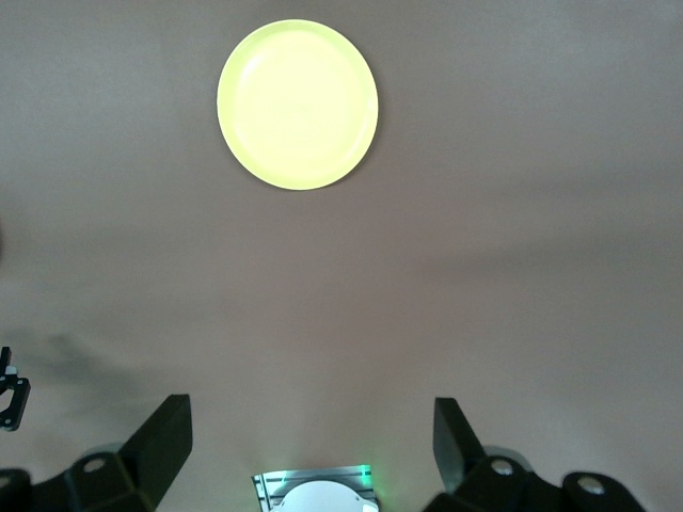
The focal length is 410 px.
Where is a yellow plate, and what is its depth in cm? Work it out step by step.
Position in the image: (297, 91)
Edges: (297, 20), (297, 189)
Size in pixels = 189 - 20 = 169 px
Actual size: about 18.5 cm
Distance from the camera = focal length * actual size / size in pixels = 410 * 18.5 / 169 = 44.9 cm
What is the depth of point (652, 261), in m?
0.54
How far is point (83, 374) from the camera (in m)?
0.60
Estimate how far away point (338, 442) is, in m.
0.64
